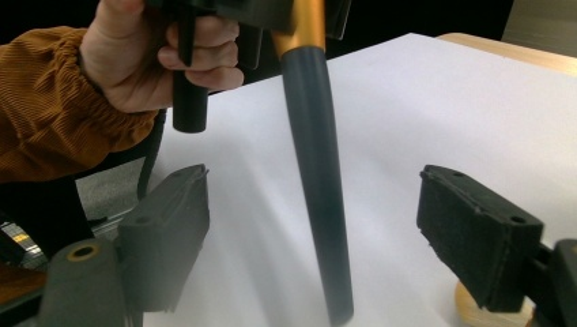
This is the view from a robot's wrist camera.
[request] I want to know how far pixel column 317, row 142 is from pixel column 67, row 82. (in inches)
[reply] Around 8.0 inches, point to point.
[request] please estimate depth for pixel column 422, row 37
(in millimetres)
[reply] I'd say 530 millimetres.
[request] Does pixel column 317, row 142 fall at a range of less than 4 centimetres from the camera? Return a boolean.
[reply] false
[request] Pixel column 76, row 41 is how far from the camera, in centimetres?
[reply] Pixel column 76, row 41 sits about 21.0 centimetres away.
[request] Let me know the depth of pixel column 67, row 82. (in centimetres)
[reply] Roughly 20.7 centimetres from the viewpoint.
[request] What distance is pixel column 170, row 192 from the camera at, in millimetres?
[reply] Around 79 millimetres.
